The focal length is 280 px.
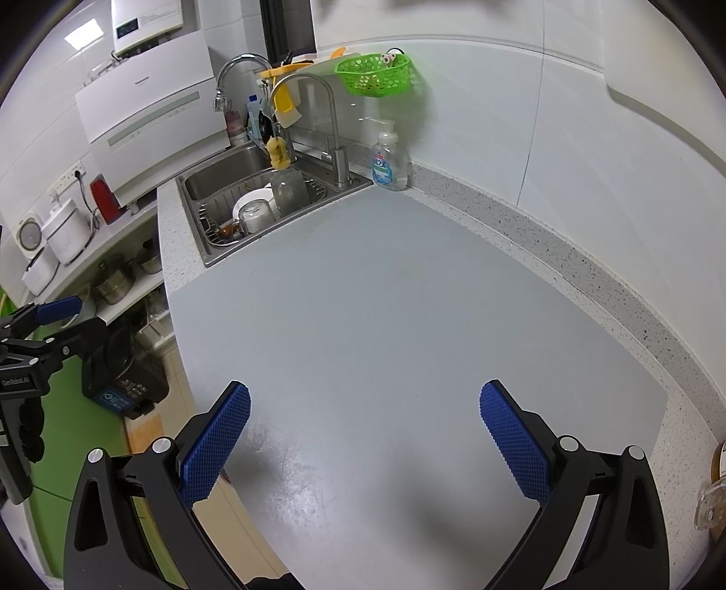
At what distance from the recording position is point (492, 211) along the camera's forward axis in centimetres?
43.4

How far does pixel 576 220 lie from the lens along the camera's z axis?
1.038ft

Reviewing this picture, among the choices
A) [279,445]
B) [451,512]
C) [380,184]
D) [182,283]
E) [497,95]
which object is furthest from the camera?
[380,184]

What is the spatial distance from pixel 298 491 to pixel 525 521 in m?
0.234

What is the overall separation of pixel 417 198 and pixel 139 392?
1.475 meters

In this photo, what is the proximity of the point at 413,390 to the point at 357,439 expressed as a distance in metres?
0.080

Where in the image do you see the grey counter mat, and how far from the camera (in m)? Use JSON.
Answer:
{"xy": [386, 318], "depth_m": 0.354}

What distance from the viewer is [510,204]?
405 millimetres

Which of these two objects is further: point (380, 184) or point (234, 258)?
point (380, 184)

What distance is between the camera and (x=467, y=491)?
0.216m

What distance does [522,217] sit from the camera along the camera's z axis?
0.389m

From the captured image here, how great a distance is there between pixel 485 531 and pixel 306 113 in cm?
104.7

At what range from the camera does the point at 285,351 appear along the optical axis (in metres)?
0.333

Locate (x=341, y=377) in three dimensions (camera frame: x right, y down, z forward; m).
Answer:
(-0.027, 0.078, 0.308)

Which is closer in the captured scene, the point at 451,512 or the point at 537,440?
the point at 537,440

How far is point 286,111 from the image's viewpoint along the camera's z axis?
0.477 meters

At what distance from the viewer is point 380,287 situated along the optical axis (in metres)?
0.387

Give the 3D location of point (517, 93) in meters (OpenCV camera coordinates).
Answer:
(0.221, -0.312, 0.269)
